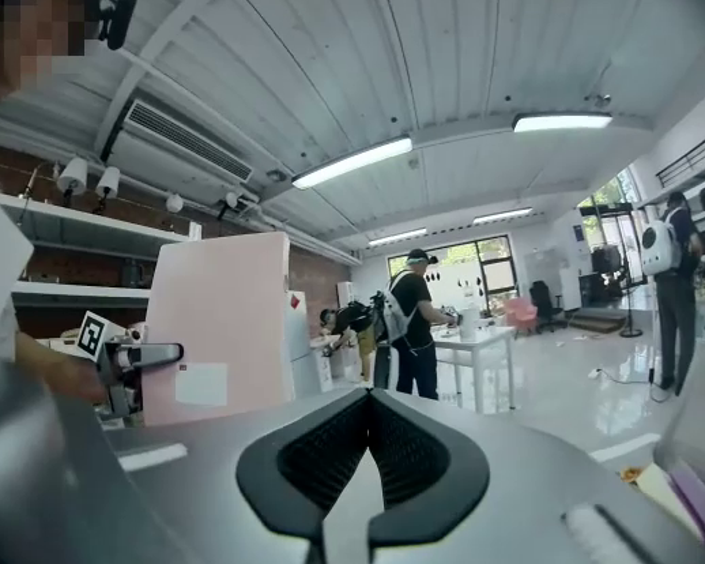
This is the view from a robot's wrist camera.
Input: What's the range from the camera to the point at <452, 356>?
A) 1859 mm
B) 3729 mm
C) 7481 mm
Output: A
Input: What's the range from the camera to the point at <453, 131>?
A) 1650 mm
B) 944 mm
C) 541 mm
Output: A
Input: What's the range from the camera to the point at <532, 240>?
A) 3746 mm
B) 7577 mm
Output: A
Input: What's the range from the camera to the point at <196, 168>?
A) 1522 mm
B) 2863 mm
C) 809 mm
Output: A
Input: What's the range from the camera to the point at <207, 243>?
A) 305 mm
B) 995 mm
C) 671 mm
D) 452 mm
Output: A
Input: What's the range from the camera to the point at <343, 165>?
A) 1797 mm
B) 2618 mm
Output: A
